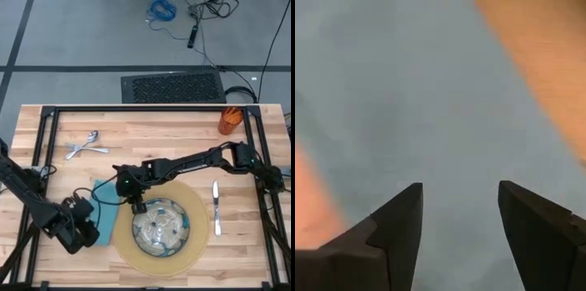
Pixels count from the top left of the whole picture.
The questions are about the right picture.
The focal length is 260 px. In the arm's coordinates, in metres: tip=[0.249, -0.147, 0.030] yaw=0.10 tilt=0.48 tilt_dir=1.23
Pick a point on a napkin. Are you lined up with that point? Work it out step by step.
Napkin: pixel (411, 105)
Spot straight below the gripper: (442, 188)
Offset right in the image ≈ -0.018 m
Offset up in the image ≈ 0.045 m
Image right, in the arm's axes = (cos(yaw), sin(yaw)) = (cos(0.10), sin(0.10)) = (0.995, 0.100)
Image up, in the arm's axes = (-sin(yaw), cos(yaw)) = (-0.100, 0.995)
Move = offset right * image right + offset up * image up = -0.018 * (0.995, 0.100) + 0.045 * (-0.100, 0.995) = (-0.022, 0.043) m
New position = tip + move = (0.249, -0.147) + (-0.022, 0.043) = (0.227, -0.104) m
Length of the move = sqrt((-0.022)^2 + 0.043^2) = 0.048 m
Lined up (within 0.02 m)? 0.048 >= 0.02, so no
